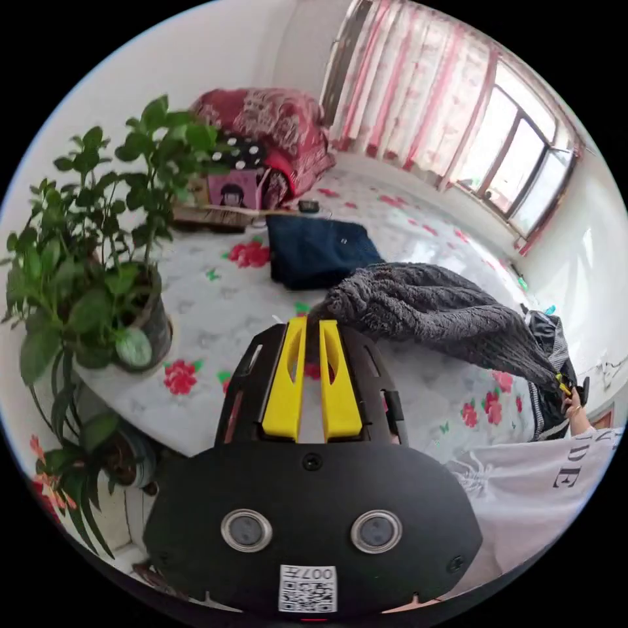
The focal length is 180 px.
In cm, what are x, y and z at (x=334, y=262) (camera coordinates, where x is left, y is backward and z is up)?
(-5.4, -51.8, 16.3)

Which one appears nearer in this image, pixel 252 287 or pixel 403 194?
pixel 252 287

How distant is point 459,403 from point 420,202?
2.028m

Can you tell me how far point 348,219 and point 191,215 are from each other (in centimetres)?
76.6

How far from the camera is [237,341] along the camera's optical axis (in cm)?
42.2

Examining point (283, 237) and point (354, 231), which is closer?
point (283, 237)

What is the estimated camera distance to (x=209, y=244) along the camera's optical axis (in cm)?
59.0

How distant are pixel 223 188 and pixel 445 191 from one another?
2080mm

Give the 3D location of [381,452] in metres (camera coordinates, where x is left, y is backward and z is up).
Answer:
(-0.022, -0.048, -0.044)

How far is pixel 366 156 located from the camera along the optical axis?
4.249 feet

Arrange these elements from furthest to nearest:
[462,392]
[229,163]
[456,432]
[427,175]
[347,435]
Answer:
1. [427,175]
2. [229,163]
3. [462,392]
4. [456,432]
5. [347,435]

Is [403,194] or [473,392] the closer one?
[473,392]

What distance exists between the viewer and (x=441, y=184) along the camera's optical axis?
1.283 meters

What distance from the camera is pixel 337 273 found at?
0.522 meters

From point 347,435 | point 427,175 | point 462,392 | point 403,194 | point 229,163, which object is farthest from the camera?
point 403,194

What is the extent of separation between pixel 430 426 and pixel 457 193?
2.263 meters

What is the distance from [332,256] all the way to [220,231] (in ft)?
1.580

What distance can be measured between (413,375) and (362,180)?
1.863 metres

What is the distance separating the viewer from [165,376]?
0.329m

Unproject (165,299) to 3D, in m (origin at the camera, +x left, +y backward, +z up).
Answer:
(0.445, -0.435, 0.056)

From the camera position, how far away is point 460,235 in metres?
1.370

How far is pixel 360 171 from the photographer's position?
1.458m

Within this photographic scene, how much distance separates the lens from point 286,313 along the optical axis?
492mm
